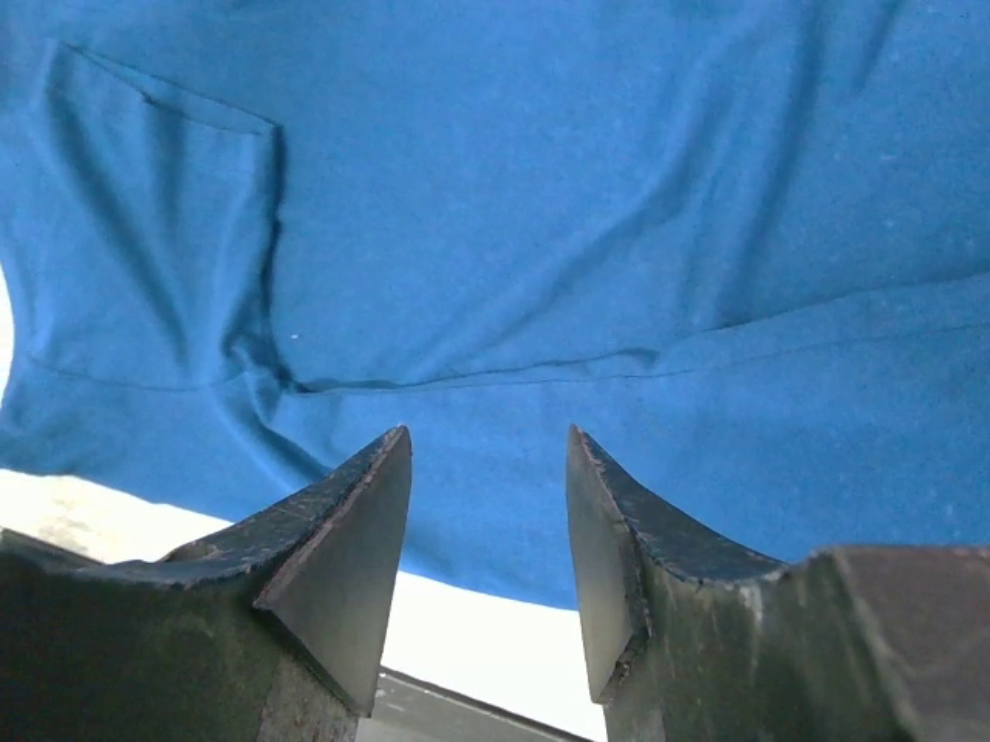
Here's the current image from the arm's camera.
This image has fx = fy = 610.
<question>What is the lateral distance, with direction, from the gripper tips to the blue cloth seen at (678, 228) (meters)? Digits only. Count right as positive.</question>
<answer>0.072</answer>
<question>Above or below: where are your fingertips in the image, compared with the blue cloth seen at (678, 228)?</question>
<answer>below</answer>
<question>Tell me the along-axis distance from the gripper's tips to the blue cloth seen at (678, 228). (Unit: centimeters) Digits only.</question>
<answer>11.5</answer>
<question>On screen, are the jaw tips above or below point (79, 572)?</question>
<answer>above</answer>
